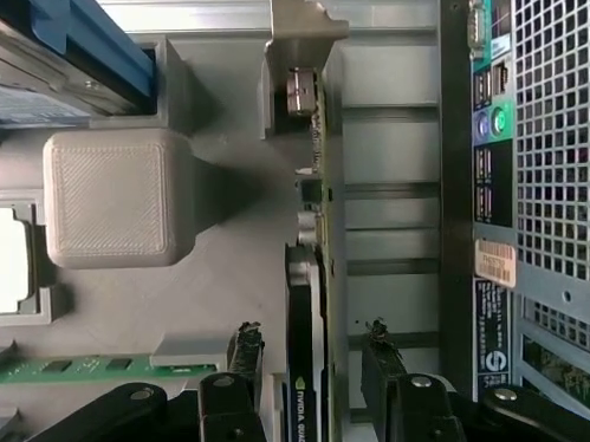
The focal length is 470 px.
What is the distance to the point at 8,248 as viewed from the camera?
0.710 ft

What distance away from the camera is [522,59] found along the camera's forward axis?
0.585ft

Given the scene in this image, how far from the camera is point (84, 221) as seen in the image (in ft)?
0.31

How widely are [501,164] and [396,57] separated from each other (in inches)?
3.21

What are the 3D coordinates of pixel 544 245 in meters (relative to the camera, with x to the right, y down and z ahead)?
(0.091, 0.009, 0.170)

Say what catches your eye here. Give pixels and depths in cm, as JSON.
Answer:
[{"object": "gpu", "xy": [303, 316], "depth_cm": 16.3}]

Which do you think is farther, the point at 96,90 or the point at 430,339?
the point at 430,339

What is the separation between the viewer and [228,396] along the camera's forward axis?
99 millimetres

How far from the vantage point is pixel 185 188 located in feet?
0.33

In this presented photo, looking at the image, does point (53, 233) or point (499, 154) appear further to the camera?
point (499, 154)

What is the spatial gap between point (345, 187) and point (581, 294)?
0.12 meters

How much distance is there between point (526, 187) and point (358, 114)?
0.09m

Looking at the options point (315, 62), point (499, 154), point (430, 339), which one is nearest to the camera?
point (315, 62)

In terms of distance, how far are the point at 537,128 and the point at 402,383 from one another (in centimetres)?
11.8

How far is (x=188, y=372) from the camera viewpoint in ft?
0.70

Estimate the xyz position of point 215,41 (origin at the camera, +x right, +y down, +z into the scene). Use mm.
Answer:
(-40, -92, 234)

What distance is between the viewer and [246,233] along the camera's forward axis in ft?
0.78

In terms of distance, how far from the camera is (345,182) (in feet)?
0.80
